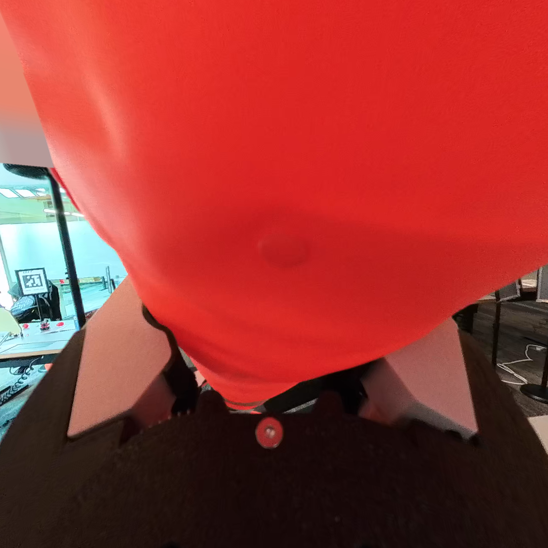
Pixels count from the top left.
| the square marker at column 32, row 280 distance from viewpoint | 103 in |
| point column 207, row 385/point column 487, row 385 farther from lens | point column 207, row 385 |
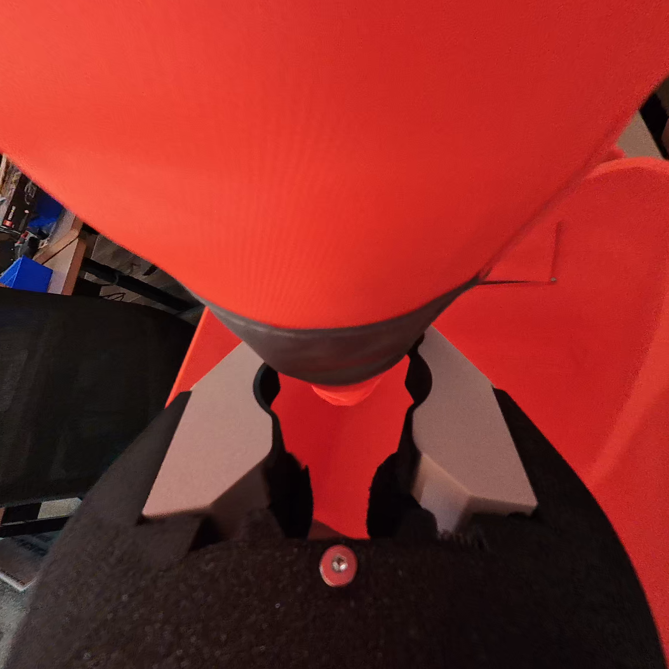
| the dark table leg at column 655, row 118 distance from viewpoint | 15 in |
| point column 525, row 517/the black panel at column 54, row 398 farther from lens | the black panel at column 54, row 398 |
